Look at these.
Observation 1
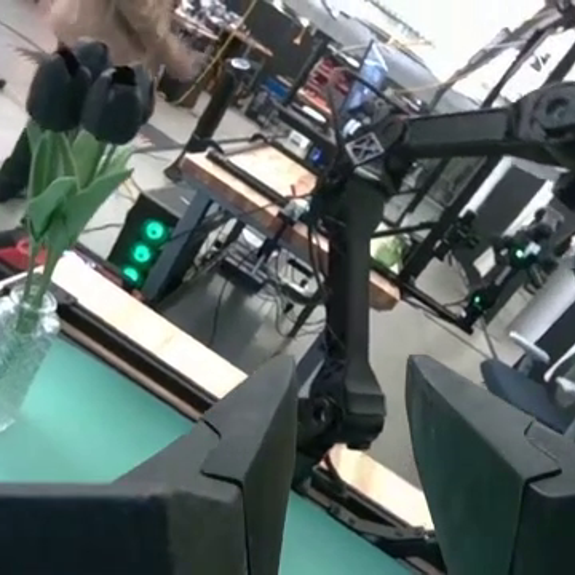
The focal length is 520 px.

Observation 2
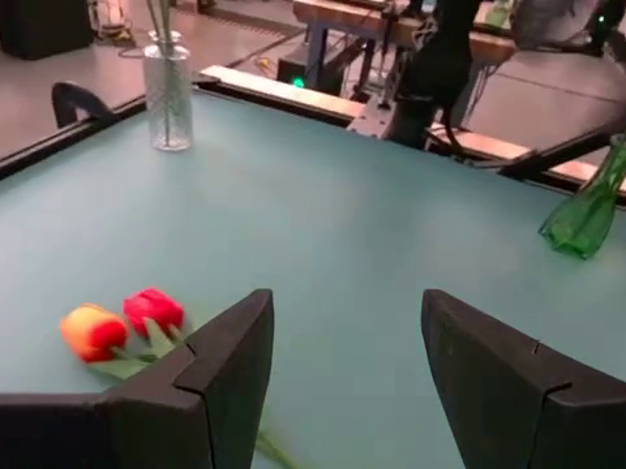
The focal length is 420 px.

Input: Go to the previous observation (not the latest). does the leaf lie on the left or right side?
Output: left
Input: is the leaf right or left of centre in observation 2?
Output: left
